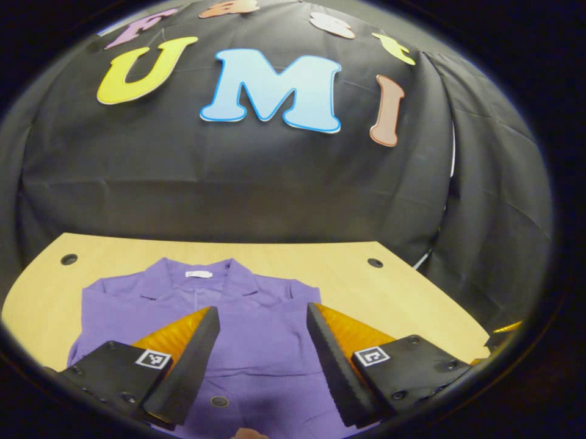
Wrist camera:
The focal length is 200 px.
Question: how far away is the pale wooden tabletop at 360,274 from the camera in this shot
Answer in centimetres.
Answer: ~51.0 cm

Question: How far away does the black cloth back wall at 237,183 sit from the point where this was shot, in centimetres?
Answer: ~49.5 cm

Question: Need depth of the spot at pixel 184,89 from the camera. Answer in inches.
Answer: ~14.4 in

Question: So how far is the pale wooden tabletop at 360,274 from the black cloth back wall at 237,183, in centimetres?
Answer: ~44.1 cm

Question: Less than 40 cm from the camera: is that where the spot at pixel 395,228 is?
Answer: no

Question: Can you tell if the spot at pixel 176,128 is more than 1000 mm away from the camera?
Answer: no

